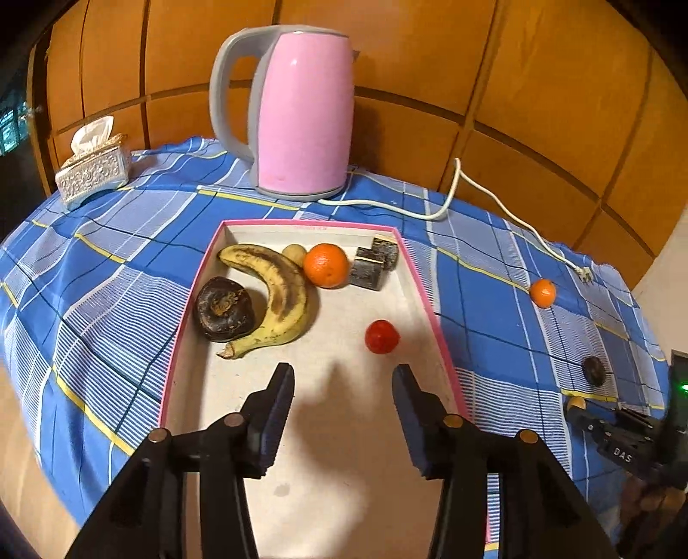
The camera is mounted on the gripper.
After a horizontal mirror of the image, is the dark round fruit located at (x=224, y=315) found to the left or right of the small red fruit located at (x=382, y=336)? Right.
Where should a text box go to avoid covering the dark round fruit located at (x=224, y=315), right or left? Right.
